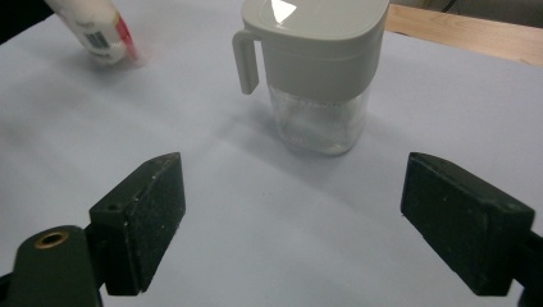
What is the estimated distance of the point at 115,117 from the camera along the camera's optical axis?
0.31 m

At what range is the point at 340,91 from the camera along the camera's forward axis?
0.573ft

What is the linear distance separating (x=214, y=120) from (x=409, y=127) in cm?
18.4

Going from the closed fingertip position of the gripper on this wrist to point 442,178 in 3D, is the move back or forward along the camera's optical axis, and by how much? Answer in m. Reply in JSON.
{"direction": "back", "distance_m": 0.035}

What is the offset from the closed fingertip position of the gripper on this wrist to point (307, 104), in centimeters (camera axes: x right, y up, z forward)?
(1.7, 4.1, 8.6)

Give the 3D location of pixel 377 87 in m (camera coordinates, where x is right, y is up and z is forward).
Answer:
(0.106, 0.065, 0.277)

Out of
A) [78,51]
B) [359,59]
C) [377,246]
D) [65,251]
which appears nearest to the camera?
[65,251]

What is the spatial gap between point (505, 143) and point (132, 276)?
27.3cm

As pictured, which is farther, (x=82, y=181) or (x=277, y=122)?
(x=82, y=181)

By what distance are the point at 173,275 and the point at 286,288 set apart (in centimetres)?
8.3

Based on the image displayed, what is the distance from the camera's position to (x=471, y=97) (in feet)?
0.83

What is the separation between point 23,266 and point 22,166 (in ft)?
1.03

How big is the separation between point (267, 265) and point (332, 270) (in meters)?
0.04

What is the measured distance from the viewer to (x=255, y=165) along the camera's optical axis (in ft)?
0.81

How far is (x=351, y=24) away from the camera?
0.491 ft

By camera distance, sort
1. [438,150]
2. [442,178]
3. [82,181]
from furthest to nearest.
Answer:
[82,181], [438,150], [442,178]

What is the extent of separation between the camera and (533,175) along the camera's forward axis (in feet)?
0.67

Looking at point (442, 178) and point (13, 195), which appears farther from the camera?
point (13, 195)

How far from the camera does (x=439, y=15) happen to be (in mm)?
355

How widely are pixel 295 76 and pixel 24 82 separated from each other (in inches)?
15.73

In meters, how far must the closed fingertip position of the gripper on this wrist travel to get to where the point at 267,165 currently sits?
0.13

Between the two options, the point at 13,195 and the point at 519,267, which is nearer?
the point at 519,267

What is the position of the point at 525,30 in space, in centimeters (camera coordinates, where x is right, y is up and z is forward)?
(28.9, 14.0, 31.5)

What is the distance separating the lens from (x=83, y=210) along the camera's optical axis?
0.24 metres

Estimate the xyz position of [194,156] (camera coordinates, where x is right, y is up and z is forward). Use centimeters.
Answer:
(-7.2, -0.3, 26.1)

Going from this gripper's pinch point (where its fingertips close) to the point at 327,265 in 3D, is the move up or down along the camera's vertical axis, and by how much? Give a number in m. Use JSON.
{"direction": "down", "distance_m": 0.071}

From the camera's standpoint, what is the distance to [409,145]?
23.5 centimetres
